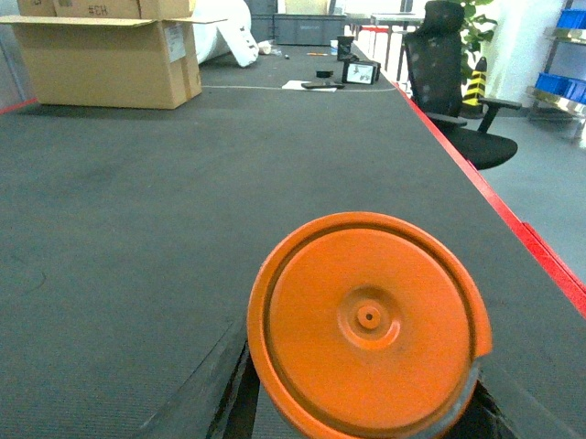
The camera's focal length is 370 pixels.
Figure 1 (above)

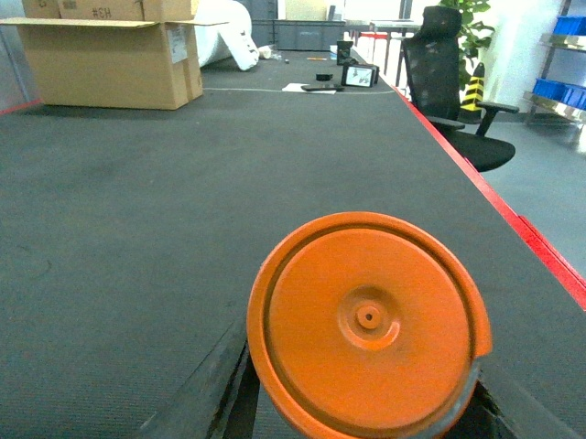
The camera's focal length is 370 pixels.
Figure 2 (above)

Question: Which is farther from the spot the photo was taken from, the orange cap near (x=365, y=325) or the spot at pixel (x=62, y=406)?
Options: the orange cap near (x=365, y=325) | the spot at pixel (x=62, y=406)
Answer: the spot at pixel (x=62, y=406)

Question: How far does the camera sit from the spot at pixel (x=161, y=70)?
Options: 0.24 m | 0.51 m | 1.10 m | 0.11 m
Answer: 1.10 m

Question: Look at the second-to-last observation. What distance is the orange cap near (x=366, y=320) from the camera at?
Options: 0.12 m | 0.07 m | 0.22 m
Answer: 0.07 m

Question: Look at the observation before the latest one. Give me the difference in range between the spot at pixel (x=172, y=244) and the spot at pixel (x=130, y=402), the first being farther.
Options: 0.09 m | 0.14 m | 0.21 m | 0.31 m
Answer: 0.21 m

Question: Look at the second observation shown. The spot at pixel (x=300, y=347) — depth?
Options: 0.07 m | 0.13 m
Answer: 0.07 m

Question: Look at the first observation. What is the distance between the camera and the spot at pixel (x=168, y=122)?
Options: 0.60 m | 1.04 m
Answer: 1.04 m

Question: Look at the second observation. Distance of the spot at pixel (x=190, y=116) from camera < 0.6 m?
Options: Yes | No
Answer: No

